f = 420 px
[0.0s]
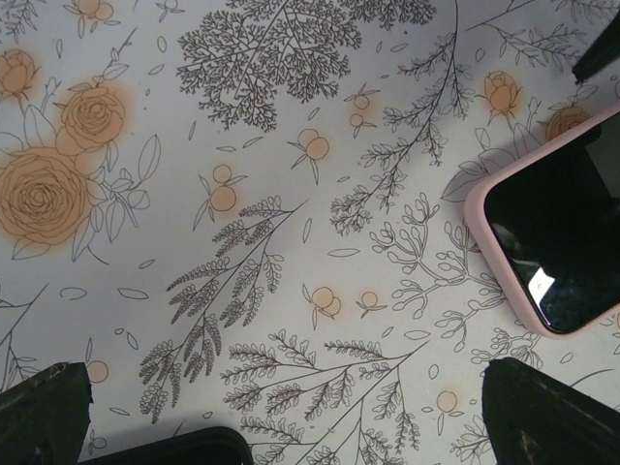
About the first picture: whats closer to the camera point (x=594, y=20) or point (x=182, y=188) Point (x=182, y=188).
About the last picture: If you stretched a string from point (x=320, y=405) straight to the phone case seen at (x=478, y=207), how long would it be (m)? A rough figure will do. Approx. 0.11m.
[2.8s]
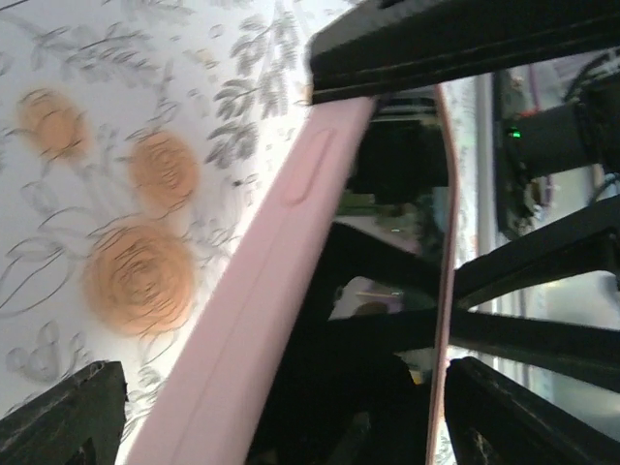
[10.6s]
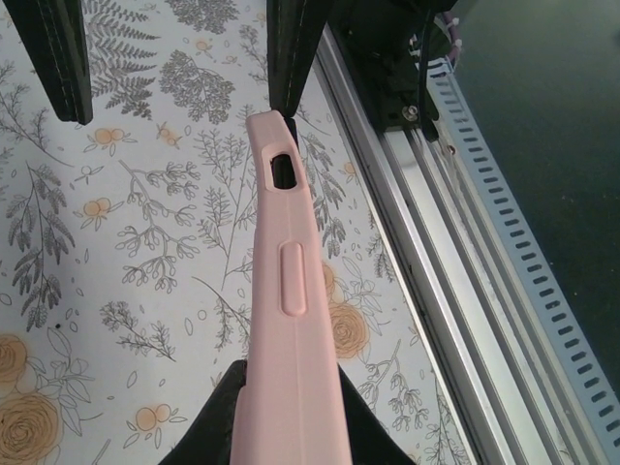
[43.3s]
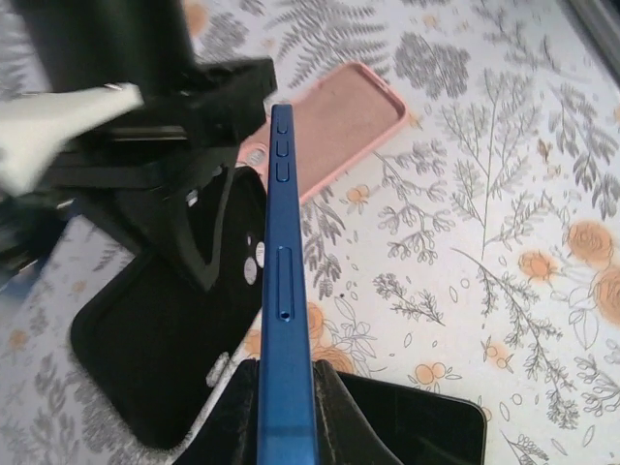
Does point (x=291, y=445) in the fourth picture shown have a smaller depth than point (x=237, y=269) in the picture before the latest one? Yes.
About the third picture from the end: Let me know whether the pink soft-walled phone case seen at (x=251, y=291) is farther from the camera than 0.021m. Yes.
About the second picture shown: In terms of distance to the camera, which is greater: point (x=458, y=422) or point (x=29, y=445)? Point (x=458, y=422).
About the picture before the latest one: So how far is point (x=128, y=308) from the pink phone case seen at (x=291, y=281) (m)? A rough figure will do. Approx. 0.22m.
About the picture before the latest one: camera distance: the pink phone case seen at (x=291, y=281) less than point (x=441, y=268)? Yes.
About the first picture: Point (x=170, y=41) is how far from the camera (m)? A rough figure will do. Approx. 0.18m.
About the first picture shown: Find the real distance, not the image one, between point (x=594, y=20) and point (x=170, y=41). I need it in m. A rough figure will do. Approx. 0.20m.
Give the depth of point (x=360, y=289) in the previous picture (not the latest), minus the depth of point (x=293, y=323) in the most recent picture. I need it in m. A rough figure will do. 0.23m.
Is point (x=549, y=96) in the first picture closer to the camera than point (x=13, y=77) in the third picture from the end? No.
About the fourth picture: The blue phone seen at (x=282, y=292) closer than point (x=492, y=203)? Yes.
